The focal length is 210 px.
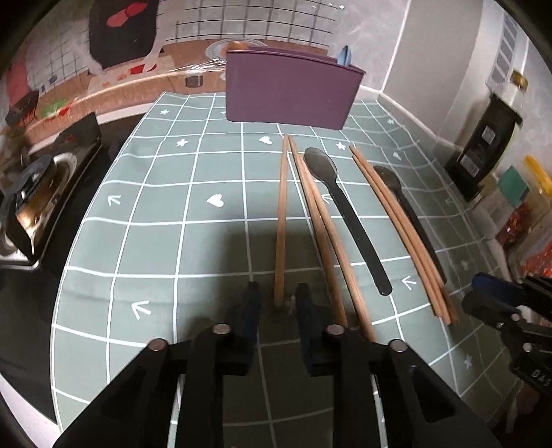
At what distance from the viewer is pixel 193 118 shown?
262 mm

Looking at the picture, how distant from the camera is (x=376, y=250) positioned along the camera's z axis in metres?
0.16

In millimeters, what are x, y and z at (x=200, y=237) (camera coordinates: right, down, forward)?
(-56, 4, 149)

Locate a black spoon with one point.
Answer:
(342, 210)

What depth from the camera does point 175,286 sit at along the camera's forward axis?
12.3cm

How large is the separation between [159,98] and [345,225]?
0.36m

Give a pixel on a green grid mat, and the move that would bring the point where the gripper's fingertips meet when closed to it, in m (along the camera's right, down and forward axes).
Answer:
(155,193), offset (-0.109, -0.070, 0.036)

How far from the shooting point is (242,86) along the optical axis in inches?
8.69

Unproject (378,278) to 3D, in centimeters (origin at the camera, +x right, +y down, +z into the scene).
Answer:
(7.6, 3.5, 14.4)

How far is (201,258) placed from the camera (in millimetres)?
139

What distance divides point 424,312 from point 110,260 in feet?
0.81

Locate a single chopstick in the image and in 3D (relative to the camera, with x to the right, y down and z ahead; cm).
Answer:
(281,221), at (0.4, -0.9, 16.7)

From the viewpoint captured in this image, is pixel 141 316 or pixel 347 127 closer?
pixel 141 316

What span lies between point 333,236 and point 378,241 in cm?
4.6

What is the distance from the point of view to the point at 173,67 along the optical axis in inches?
10.53

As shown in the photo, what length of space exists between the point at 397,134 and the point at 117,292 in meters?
0.43

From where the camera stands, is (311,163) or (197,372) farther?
(311,163)

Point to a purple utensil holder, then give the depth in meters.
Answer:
[290,93], 0.236 meters

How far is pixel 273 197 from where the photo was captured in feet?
0.60

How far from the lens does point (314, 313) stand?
9.3cm

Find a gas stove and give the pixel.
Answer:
(31, 203)

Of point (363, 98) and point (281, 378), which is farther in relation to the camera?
point (363, 98)
